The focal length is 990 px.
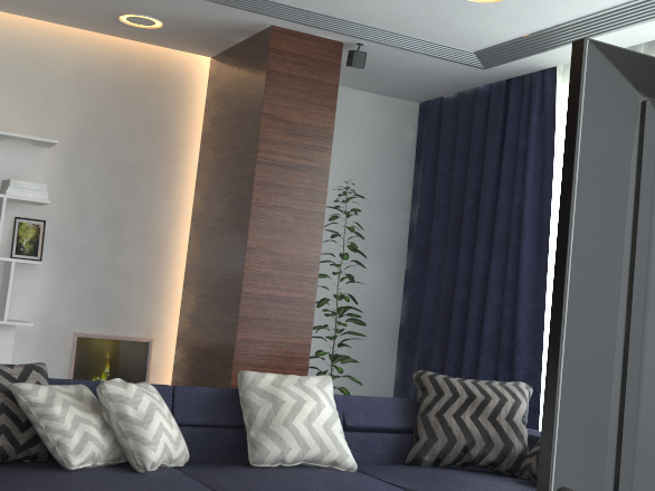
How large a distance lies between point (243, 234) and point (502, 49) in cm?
180

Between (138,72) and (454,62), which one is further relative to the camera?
(138,72)

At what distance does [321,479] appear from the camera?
3998mm

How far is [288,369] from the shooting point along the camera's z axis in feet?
18.3

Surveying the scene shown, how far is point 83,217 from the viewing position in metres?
6.25

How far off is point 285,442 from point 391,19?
231cm

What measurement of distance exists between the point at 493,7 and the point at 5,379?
2.81m

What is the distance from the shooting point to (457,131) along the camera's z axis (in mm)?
6639

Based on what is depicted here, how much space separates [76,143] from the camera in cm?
623

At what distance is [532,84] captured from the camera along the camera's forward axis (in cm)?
597

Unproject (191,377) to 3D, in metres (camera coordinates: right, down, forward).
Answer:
(-0.81, 0.79, 6.02)

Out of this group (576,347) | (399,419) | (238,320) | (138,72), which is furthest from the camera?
(138,72)

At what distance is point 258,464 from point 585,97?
11.2 ft

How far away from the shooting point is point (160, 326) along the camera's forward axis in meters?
6.46

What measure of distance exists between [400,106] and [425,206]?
2.52 feet

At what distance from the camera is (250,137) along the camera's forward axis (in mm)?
5625

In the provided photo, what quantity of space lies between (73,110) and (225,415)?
2.69 metres

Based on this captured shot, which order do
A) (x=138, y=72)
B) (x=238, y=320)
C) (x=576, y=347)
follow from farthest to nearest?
(x=138, y=72) → (x=238, y=320) → (x=576, y=347)

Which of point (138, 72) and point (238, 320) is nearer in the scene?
point (238, 320)

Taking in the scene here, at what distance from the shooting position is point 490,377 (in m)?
6.05

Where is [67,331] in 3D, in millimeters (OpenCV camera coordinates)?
(-1598, 527, 6202)

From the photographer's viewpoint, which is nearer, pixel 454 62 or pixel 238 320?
pixel 238 320

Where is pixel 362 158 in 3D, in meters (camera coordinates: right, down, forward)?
(0.25, -0.62, 6.97)
